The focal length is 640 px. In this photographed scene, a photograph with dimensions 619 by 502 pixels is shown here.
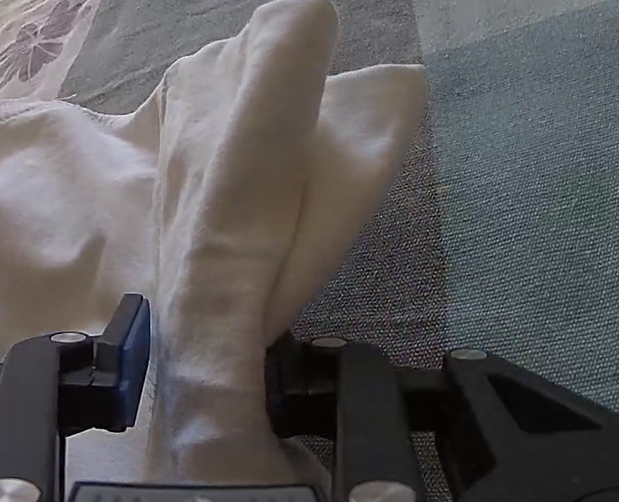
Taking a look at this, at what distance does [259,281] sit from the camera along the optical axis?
0.11 m

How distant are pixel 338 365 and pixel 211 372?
0.92 inches

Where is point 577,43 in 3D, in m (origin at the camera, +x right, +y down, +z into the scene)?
(0.109, -0.077, 0.227)

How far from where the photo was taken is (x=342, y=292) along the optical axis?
220 mm

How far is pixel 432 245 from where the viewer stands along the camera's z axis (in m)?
0.21

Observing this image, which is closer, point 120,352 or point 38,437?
point 38,437

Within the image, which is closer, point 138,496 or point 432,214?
point 138,496

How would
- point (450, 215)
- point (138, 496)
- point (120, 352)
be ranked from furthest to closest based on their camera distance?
1. point (450, 215)
2. point (120, 352)
3. point (138, 496)

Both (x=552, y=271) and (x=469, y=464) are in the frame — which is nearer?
(x=469, y=464)

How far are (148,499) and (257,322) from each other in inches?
2.00

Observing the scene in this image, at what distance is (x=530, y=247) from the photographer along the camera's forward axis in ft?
0.64

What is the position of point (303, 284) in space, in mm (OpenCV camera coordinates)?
(-1, 6, 116)

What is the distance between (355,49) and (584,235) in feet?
0.47

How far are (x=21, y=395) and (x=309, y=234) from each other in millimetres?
60

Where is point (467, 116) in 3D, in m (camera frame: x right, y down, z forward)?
(0.061, -0.049, 0.235)

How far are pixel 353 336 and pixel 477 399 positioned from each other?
0.417 ft

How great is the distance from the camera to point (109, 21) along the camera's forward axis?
0.42 metres

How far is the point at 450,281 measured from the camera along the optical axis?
0.20 m

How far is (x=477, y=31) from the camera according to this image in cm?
25.7

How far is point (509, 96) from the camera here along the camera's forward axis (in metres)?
0.23

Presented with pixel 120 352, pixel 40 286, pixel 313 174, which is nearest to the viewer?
pixel 120 352

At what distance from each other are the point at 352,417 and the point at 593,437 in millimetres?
31

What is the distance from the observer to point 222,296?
11.1cm
